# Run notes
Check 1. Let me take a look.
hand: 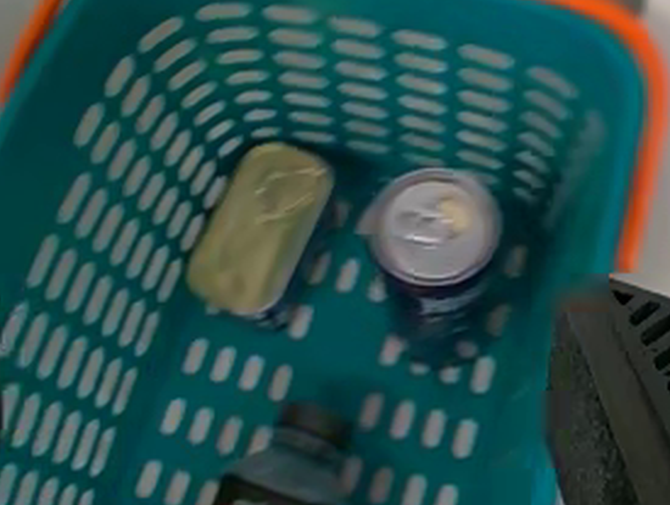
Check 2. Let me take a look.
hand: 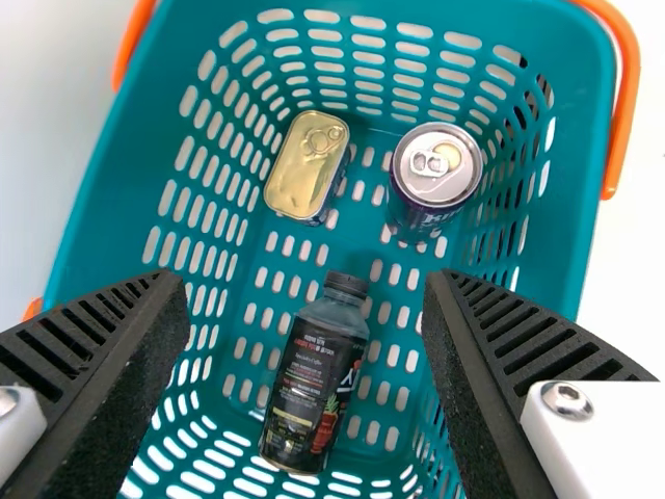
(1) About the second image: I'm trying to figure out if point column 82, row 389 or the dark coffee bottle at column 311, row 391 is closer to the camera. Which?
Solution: point column 82, row 389
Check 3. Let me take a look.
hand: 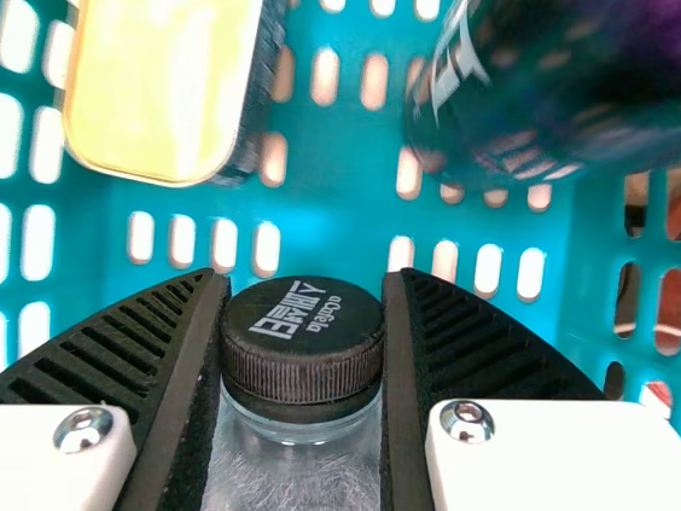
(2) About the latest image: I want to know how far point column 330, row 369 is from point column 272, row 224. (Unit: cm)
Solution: 10.4 centimeters
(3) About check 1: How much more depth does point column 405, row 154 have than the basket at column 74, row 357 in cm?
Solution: 8.1 centimeters
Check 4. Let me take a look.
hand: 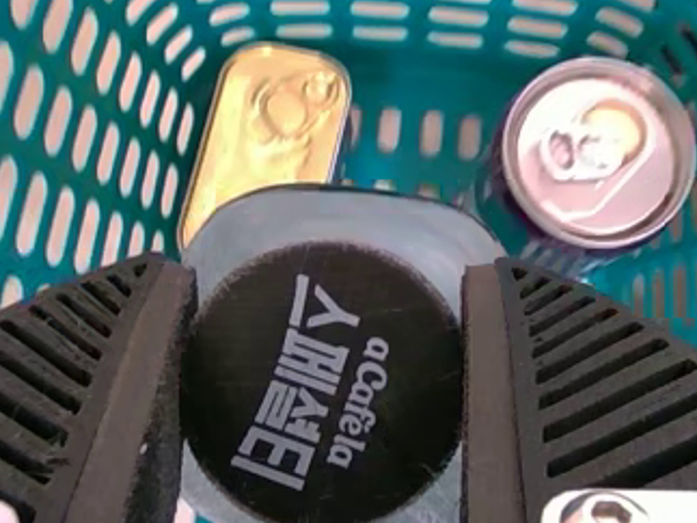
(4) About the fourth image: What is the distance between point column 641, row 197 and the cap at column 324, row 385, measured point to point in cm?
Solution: 14.9 centimeters
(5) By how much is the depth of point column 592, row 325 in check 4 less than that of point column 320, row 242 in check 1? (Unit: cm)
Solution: 45.2 centimeters
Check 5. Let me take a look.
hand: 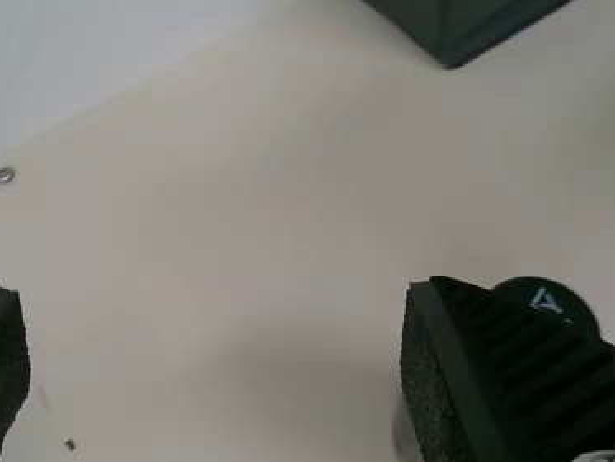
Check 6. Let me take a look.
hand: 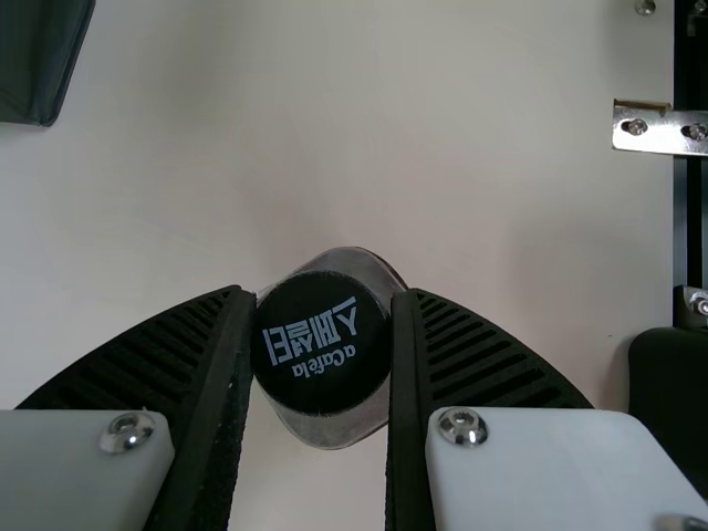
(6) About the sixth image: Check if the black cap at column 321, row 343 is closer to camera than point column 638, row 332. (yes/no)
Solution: yes
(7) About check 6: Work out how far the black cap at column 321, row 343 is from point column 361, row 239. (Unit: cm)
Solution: 18.7 centimeters
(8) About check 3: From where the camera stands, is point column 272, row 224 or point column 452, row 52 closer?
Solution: point column 452, row 52
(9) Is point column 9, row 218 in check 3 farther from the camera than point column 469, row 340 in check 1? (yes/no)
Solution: no
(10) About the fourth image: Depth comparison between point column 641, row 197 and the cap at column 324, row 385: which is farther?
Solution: point column 641, row 197
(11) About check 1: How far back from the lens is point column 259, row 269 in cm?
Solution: 52.6 centimeters
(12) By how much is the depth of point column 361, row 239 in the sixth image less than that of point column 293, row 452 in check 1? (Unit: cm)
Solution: 19.0 centimeters
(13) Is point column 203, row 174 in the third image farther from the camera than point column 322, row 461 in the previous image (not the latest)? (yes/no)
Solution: no
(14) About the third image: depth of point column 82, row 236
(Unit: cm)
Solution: 18.2 centimeters
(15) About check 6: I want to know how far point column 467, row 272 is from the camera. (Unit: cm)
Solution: 28.9 centimeters
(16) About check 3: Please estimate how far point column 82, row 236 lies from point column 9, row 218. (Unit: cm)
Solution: 3.4 centimeters
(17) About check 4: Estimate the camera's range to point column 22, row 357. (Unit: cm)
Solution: 10.0 centimeters
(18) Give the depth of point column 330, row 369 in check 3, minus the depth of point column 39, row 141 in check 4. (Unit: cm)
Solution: -16.6 centimeters
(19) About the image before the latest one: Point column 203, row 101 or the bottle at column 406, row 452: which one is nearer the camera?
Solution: the bottle at column 406, row 452
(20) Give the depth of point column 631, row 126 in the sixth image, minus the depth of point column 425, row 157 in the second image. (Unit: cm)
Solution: 5.1 centimeters
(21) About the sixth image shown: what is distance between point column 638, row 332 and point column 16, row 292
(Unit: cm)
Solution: 43.1 centimeters
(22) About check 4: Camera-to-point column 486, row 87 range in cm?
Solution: 39.0 centimeters
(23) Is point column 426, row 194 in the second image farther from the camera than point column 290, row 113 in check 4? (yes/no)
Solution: no
